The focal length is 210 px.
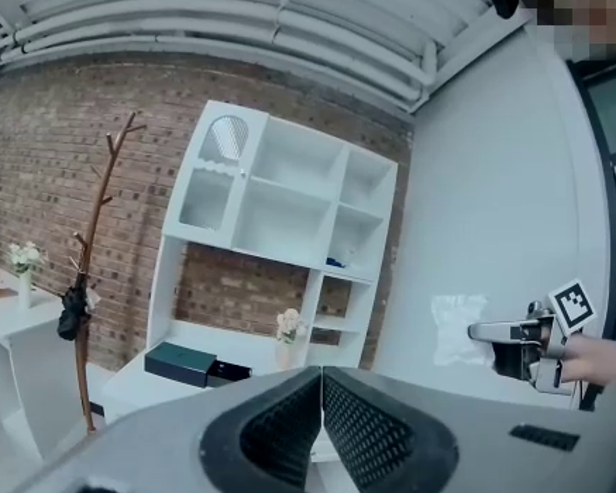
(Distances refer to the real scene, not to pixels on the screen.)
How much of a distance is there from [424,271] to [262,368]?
1.02 metres

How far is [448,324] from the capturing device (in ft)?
0.94

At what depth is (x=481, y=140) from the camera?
911 mm

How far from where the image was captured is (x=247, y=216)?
3.644 feet

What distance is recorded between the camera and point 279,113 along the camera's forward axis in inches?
50.20

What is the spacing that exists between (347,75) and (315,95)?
0.848ft

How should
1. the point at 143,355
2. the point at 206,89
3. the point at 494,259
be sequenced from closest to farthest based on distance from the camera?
1. the point at 143,355
2. the point at 494,259
3. the point at 206,89

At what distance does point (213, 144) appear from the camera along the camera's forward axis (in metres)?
0.86

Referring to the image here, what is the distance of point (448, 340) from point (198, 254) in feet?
3.88

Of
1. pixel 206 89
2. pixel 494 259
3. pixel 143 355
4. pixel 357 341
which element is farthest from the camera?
pixel 206 89

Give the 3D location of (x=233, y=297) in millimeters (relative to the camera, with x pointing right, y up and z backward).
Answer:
(-422, -285, -1143)

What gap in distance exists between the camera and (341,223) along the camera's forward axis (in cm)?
122.1

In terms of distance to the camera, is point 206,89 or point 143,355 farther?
point 206,89

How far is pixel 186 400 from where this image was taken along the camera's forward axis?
65mm

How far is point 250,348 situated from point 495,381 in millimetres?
1154

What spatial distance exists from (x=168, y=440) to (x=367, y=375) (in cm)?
8.7

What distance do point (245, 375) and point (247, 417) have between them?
2.802 ft

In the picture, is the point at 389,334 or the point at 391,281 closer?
the point at 389,334

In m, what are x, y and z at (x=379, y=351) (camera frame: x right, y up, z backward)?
(0.488, -0.714, -1.301)

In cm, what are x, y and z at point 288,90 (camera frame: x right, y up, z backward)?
(-14.3, 106.9, -130.0)

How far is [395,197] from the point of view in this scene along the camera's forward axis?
4.711ft

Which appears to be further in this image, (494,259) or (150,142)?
(150,142)

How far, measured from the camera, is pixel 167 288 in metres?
0.90
